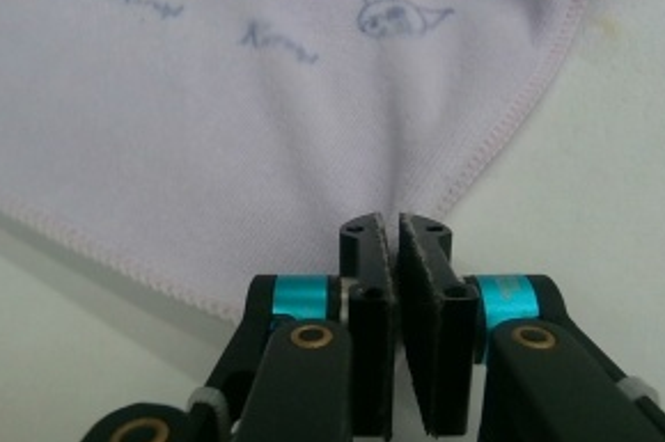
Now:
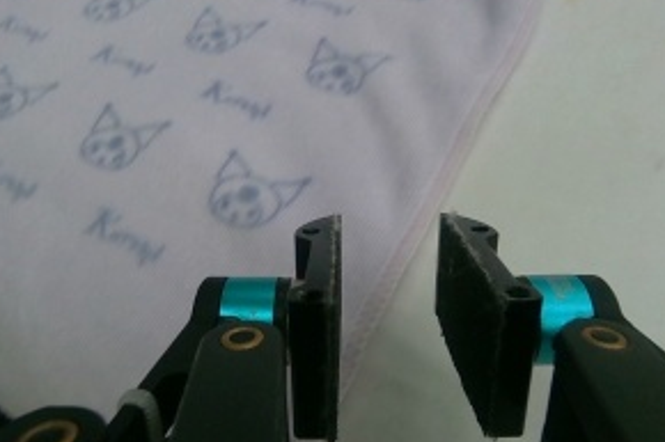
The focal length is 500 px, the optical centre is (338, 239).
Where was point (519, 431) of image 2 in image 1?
on the gripper
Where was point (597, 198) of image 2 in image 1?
[642, 318]
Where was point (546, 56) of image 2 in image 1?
[580, 108]
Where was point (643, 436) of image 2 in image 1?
on the gripper
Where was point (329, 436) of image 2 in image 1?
on the gripper
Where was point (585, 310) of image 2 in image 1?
on the gripper
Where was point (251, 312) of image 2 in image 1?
on the gripper
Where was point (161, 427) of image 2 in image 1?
on the gripper
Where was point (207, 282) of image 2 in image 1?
on the gripper
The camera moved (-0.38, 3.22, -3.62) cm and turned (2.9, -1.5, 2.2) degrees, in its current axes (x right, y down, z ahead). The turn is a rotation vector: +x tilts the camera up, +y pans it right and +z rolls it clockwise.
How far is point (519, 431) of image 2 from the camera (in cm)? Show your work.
In image 1: it moves with the camera, so can't triangulate
Depth by eye ≈ 7.7 cm
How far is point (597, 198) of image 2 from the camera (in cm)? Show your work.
In image 1: (642, 318)
Lens distortion: small
Without the rotation = (642, 318) rotated by (-2.9, 1.5, -2.2) degrees = (666, 333)
Shift in y = 333 − 198 = 135 px
Pixels from centre = 333 − 239 = 94 px
Depth = (focal length × move down − pixels from centre × move ahead) / shift = (500 × 3.22 − 94 × (-3.62)) / 135 = (1610 − (-340.28)) / 135 = 1950.28 / 135 = 14.4 cm
